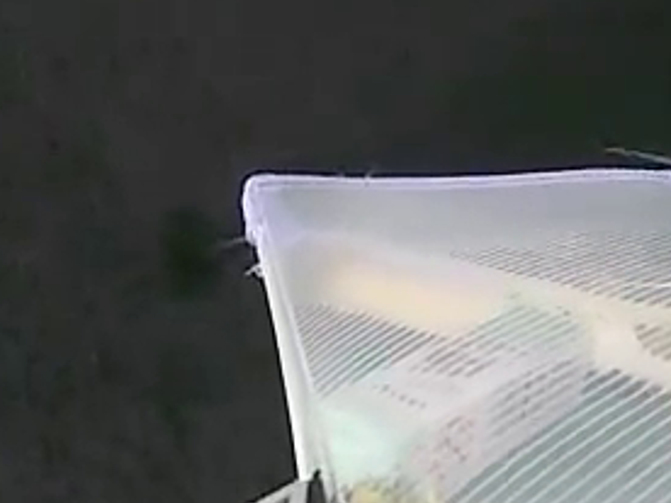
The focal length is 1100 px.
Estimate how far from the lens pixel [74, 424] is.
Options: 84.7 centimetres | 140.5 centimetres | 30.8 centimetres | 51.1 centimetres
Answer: 30.8 centimetres
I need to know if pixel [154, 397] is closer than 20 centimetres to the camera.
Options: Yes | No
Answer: No
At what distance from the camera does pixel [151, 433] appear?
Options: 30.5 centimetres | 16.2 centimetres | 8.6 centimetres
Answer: 30.5 centimetres
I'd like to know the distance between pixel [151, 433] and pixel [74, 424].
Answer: 2.1 centimetres.
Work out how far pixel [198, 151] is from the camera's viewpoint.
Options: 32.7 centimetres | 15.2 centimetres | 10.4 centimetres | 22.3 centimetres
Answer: 32.7 centimetres
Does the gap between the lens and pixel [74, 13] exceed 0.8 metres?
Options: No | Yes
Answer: No
